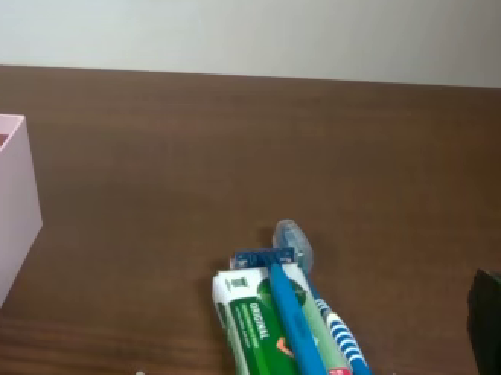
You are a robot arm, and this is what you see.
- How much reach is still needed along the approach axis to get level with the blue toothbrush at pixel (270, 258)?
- 17.3 cm
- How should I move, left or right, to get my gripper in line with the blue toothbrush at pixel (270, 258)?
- right
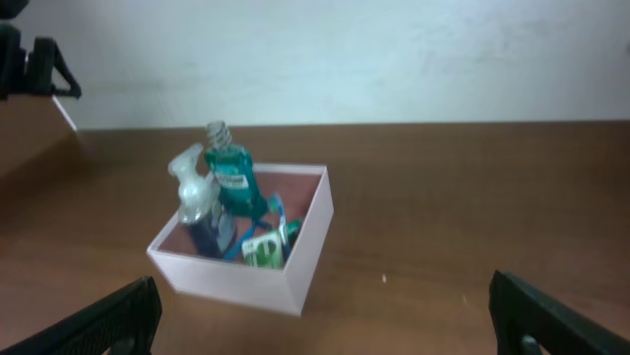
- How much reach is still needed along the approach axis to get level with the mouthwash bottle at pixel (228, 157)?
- 36.9 cm
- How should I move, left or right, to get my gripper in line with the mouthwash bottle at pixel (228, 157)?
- left
